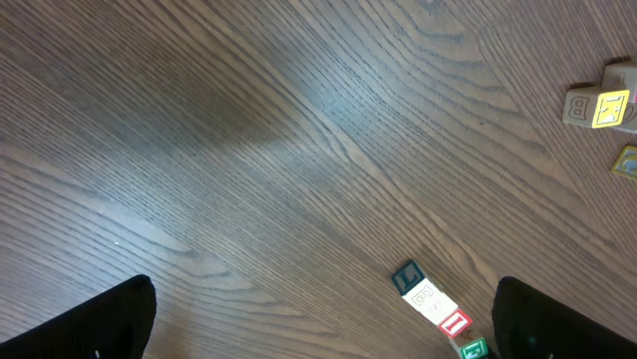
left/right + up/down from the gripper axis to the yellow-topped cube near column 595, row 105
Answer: 9.1 inches right, 0.4 inches up
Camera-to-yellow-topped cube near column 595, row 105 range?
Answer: around 10.5 inches
